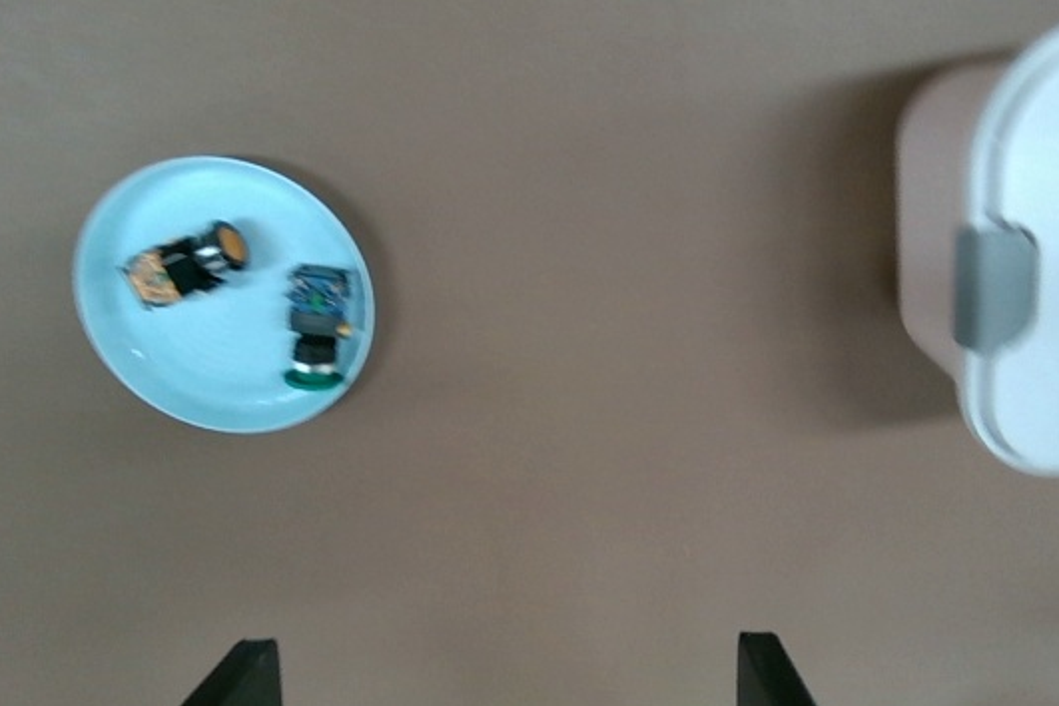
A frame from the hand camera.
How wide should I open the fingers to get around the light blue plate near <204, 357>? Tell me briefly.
Around 19.2 cm, I'd say.
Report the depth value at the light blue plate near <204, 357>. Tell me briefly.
The depth is 53.2 cm.
